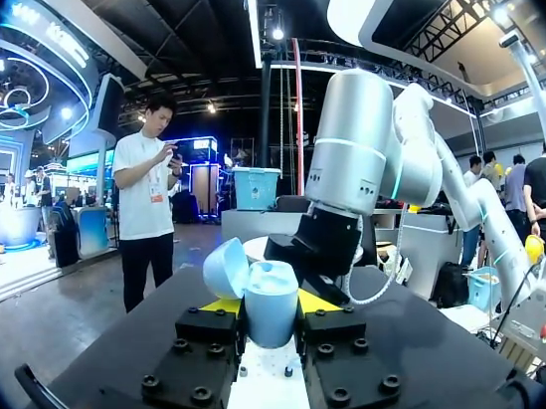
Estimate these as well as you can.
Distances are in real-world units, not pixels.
how far point column 165, row 197 from point column 330, row 70
Answer in a sentence.

Point column 165, row 197 and point column 330, row 70 sit about 319 cm from each other.

Distance, point column 435, row 310 to point column 96, row 257? Answer in a sentence.

From point column 435, row 310 to point column 96, row 257 it is 353 cm.

which one closer to camera, point column 209, row 97 or point column 330, row 70? Answer in a sentence.

Between point column 209, row 97 and point column 330, row 70, the one more in the foreground is point column 330, row 70.

Could you estimate how far point column 165, row 197 is from the camera? Answer in a sentence.

From the viewpoint of this photo, point column 165, row 197 is 111 cm away.

Compute the depth of point column 96, row 257 in camera coordinates. Answer in a sentence.

The distance from the camera to point column 96, row 257 is 219 cm.

What's the as-the-crow-flies distance from point column 239, row 97 to point column 209, row 97? Answer in a sentence.

distance from point column 239, row 97 to point column 209, row 97 is roughly 86 cm

